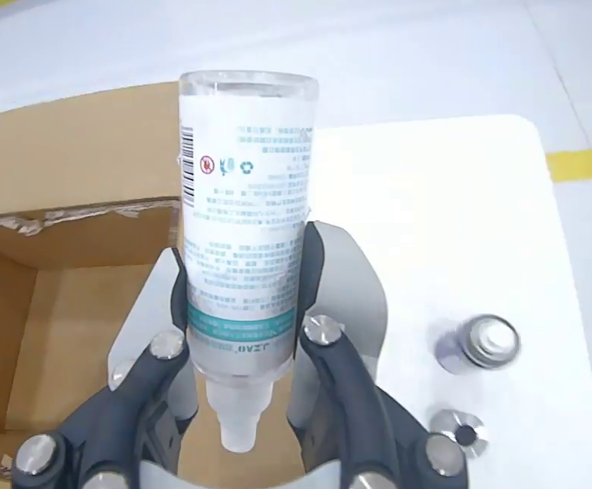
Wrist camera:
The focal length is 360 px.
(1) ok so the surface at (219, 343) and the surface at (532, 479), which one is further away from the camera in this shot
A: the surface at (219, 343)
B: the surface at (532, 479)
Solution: B
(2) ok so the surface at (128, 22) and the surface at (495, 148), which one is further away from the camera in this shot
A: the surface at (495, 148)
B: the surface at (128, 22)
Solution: B
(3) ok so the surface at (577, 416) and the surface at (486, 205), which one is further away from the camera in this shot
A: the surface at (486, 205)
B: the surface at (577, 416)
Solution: A
